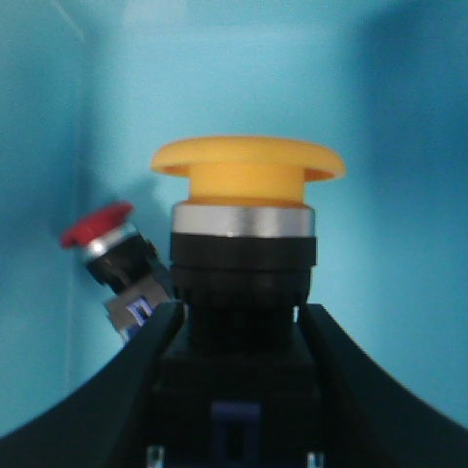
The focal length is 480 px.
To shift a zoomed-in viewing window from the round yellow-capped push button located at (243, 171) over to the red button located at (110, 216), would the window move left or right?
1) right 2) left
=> 2)
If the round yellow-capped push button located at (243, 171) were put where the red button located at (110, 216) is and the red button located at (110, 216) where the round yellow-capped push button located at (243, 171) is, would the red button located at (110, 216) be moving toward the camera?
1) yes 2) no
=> 1)
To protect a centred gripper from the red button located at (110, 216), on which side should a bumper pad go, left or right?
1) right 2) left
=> 2)
